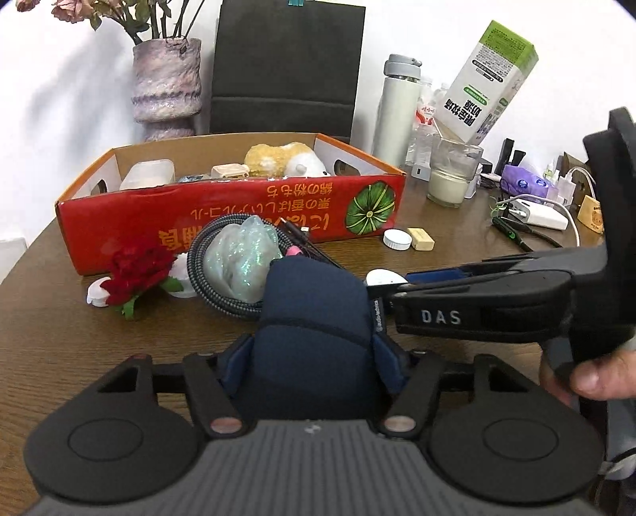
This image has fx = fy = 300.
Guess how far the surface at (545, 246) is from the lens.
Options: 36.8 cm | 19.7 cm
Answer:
36.8 cm
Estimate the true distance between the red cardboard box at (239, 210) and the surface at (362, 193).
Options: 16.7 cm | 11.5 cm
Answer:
11.5 cm
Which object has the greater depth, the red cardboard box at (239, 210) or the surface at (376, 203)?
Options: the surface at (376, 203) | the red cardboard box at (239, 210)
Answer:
the surface at (376, 203)
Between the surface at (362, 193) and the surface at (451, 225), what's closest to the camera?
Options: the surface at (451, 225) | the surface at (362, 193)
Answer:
the surface at (362, 193)
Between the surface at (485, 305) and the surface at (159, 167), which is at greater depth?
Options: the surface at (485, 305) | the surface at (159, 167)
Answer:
the surface at (159, 167)
